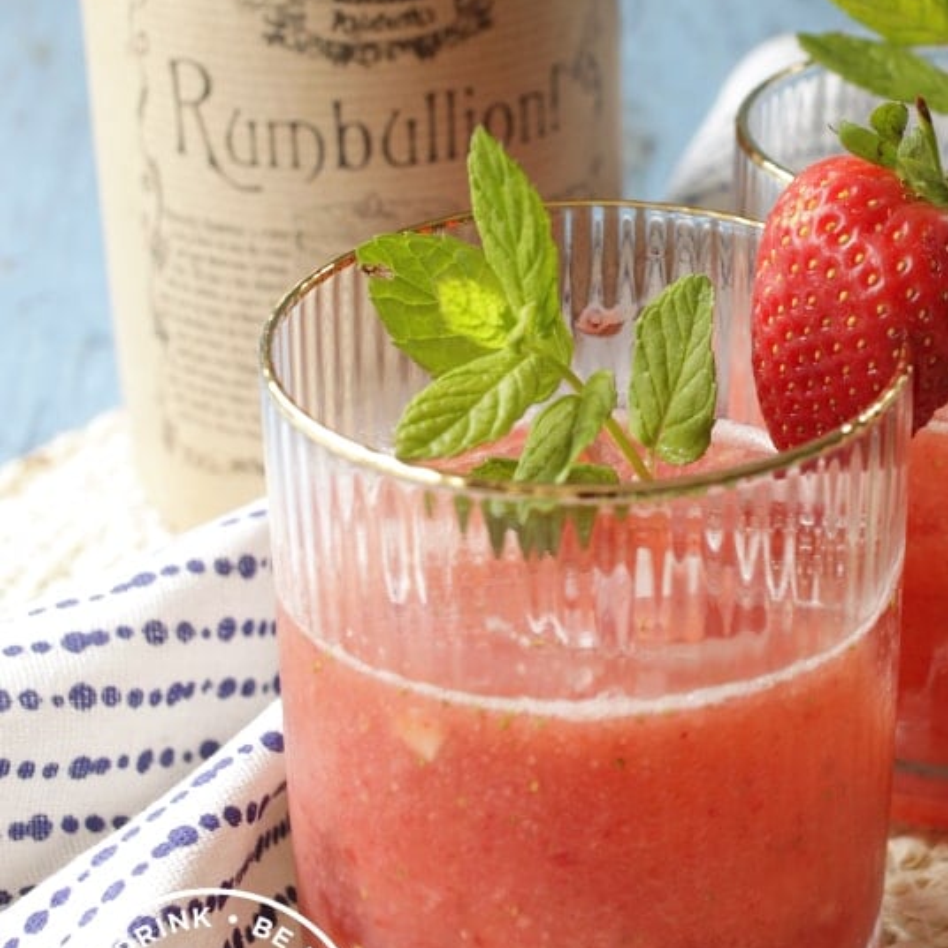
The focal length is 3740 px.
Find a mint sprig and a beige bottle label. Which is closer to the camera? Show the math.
Mint sprig: at (533, 356), depth ~ 46.7 cm
Beige bottle label: at (317, 147), depth ~ 59.9 cm
Compare the depths: 46.7 < 59.9
Closer to the camera: mint sprig
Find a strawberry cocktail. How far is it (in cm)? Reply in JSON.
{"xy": [584, 687], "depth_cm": 44.9}
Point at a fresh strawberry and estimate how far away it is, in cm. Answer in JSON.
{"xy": [883, 282], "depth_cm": 45.9}
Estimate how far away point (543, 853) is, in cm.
45.6
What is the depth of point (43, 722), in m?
0.525
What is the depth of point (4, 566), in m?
0.619
